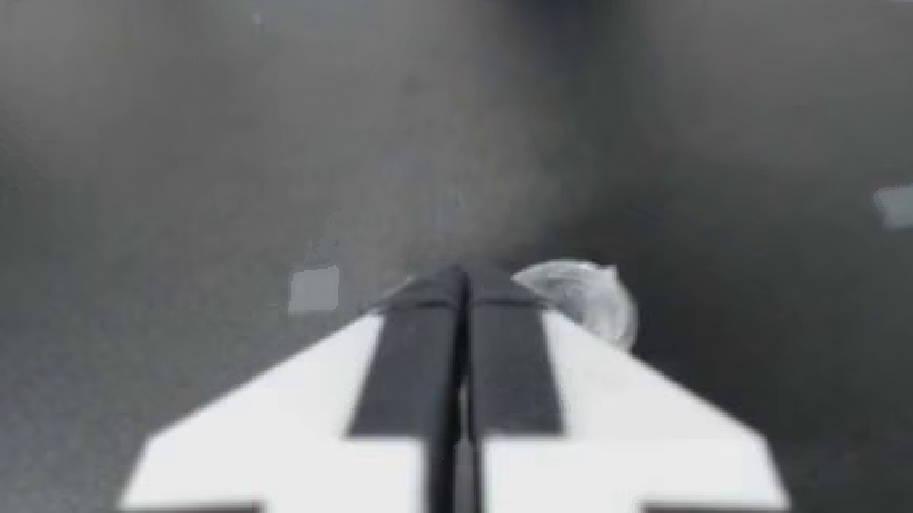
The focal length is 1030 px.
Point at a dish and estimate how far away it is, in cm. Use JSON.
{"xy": [585, 293], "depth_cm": 34.8}
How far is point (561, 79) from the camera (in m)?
0.441
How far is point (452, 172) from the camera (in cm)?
41.5
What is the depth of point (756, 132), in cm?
39.6
